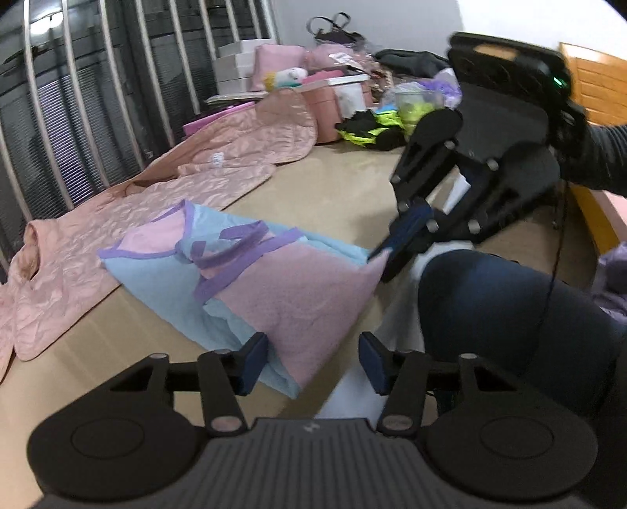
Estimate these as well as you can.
(1) Where in the image can you see the pink bin?
Solution: 325,110
(2) Is the point at 170,73 less than 40 cm out from the lens? (Y/N)
Solution: N
